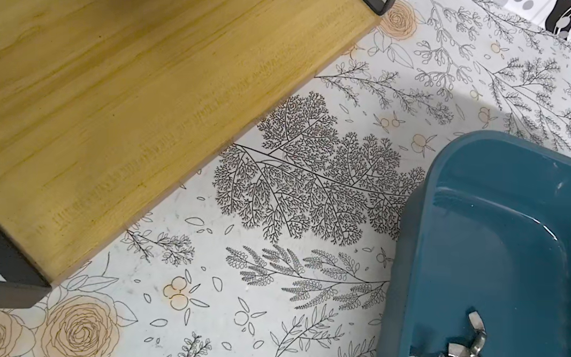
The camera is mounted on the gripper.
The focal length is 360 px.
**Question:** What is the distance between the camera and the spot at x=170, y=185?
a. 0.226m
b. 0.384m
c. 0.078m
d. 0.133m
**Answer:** a

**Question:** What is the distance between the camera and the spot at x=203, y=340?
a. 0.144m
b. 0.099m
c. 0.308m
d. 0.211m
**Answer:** d

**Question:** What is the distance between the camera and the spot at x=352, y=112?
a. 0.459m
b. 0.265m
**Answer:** b

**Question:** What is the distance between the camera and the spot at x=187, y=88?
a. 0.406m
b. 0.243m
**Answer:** b

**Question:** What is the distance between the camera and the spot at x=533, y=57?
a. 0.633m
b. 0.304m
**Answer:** b

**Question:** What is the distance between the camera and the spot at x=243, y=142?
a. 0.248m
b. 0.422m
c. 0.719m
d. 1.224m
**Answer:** a

